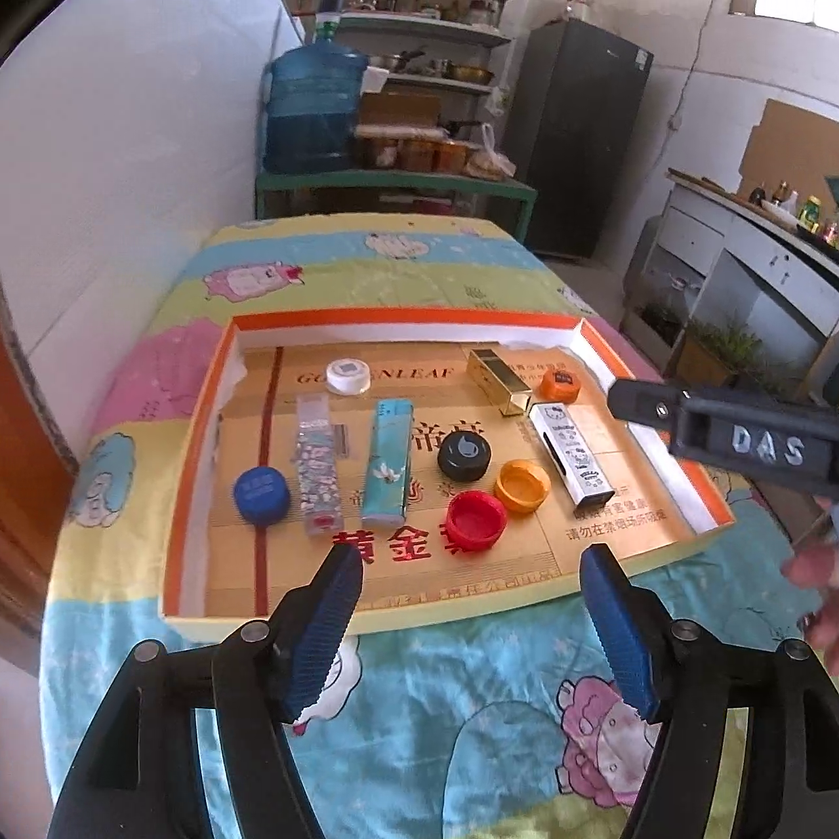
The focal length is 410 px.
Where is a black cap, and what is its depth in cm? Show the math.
Position in the image: (464, 455)
Opposite edges: (437, 456), (491, 456)
Size in the image = 491 - 437 = 54 px
Physical size ≈ 3.0 cm
Distance from the camera = focal length × physical size / size in the image = 410 × 3.0 / 54 = 22.8 cm
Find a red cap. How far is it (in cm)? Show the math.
Position in the image: (477, 521)
Opposite edges: (464, 552), (485, 492)
Size in the image = √((485 - 464)² + (552 - 492)²) = 64 px
Physical size ≈ 3.3 cm
Distance from the camera = focal length × physical size / size in the image = 410 × 3.3 / 64 = 21.1 cm
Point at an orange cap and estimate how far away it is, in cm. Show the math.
Position in the image: (561, 385)
Opposite edges: (538, 384), (581, 389)
Size in the image = √((581 - 538)² + (389 - 384)²) = 43 px
Physical size ≈ 3.3 cm
Distance from the camera = focal length × physical size / size in the image = 410 × 3.3 / 43 = 31.5 cm
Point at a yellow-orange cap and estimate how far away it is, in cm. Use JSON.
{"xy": [523, 485], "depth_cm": 22.9}
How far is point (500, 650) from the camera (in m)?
0.164
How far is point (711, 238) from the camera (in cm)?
109.3
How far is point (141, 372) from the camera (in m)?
0.240
